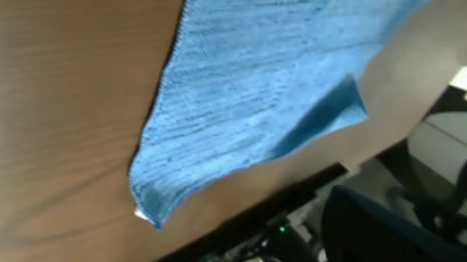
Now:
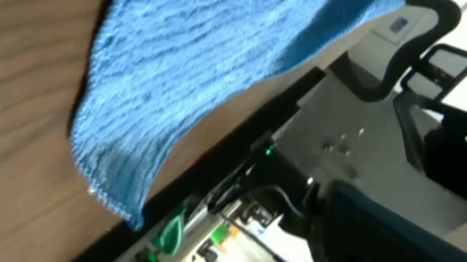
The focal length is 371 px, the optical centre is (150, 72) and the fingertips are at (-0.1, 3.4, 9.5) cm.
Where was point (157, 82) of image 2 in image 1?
[175, 152]
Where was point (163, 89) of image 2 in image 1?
[179, 156]
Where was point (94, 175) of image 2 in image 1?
[138, 196]
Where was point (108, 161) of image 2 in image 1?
[146, 191]
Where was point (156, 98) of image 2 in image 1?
[175, 161]
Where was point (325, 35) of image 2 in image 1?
[308, 135]
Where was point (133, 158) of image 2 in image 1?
[161, 195]
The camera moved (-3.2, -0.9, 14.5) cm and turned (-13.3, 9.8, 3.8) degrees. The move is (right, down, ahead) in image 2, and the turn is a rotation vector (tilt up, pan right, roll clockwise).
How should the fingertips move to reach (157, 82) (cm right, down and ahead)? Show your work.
Match in image 1: (175, 152)
Lens distortion: small
Without the rotation = (175, 152) rotated by (13.3, -9.8, -3.8) degrees = (114, 65)
Parallax in x = 114 - 157 = -43 px
Pixels from centre = 114 - 150 = -36 px
Depth = (focal length · move right - pixels from centre · move ahead) / parallax = (371 · (-3.2) - (-36) · 14.5) / (-43) = (-1187.2 - (-522)) / (-43) = -665.2 / (-43) = 15.5 cm
Right of the camera = (x - centre x) · depth / focal length = (157 - 150) · 15.5 / 371 = 0.3 cm
Down from the camera = (y - centre y) · depth / focal length = (82 - 72) · 15.5 / 371 = 0.4 cm
Offset = (right, down, depth) - fingertips = (0.3, 0.4, 15.5) - (-0.1, 3.4, 9.5) = (0.4, -3.0, 6.0) cm
Between the fingers? no
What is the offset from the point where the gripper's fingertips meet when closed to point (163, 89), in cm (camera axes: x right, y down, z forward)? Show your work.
Match in image 1: (179, 156)
Lens distortion: small
Without the rotation = (179, 156) rotated by (13.3, -9.8, -3.8) degrees = (118, 68)
Parallax in x = 118 - 163 = -45 px
Pixels from centre = 118 - 150 = -32 px
Depth = (focal length · move right - pixels from centre · move ahead) / parallax = (371 · (-3.2) - (-32) · 14.5) / (-45) = (-1187.2 - (-464)) / (-45) = -723.2 / (-45) = 16.1 cm
Right of the camera = (x - centre x) · depth / focal length = (163 - 150) · 16.1 / 371 = 0.6 cm
Down from the camera = (y - centre y) · depth / focal length = (89 - 72) · 16.1 / 371 = 0.7 cm
Offset = (right, down, depth) - fingertips = (0.6, 0.7, 16.1) - (-0.1, 3.4, 9.5) = (0.7, -2.7, 6.6) cm
Between the fingers? no
